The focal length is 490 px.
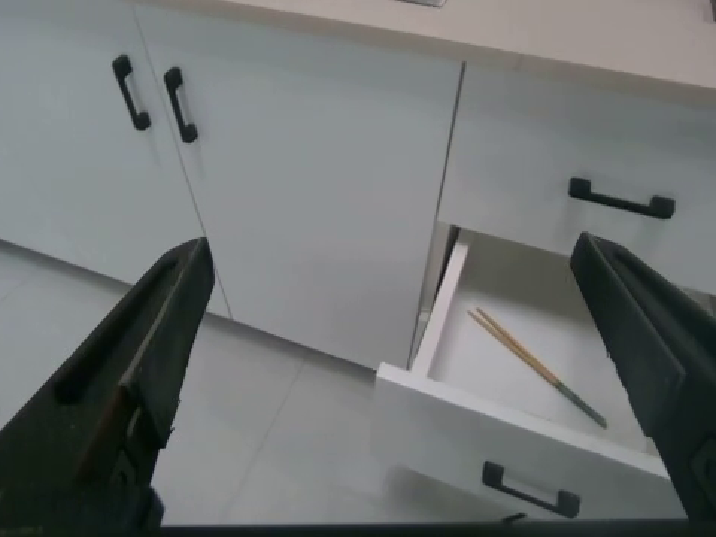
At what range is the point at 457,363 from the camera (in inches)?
27.80

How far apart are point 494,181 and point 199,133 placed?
0.406 meters

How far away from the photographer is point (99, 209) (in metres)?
0.923

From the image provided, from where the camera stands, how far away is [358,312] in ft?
2.847

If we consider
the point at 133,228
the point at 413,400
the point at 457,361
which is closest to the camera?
the point at 413,400

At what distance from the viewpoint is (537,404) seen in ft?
2.188

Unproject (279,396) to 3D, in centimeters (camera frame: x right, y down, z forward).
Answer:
(-17.3, 27.6, 106.0)

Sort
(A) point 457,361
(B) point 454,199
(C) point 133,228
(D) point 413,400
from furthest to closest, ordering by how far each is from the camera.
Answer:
(C) point 133,228
(A) point 457,361
(B) point 454,199
(D) point 413,400

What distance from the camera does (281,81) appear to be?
572 millimetres

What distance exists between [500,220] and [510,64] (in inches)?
8.00

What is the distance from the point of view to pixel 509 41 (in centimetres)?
46.4

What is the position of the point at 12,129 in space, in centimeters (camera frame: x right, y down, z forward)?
(-59.9, -24.1, 83.8)

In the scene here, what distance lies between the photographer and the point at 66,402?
77 mm

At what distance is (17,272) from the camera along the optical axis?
1.255 meters

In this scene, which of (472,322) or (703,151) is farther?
(472,322)

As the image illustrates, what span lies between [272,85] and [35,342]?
37.07 inches

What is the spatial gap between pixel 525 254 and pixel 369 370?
1.469 ft

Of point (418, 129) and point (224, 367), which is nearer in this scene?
point (418, 129)

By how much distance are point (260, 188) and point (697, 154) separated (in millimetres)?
535

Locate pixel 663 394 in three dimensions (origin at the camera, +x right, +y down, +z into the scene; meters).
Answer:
(0.057, 0.024, 0.090)

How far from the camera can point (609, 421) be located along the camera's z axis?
25.75 inches

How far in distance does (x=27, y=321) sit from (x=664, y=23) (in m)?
1.353

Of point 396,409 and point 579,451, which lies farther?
point 396,409
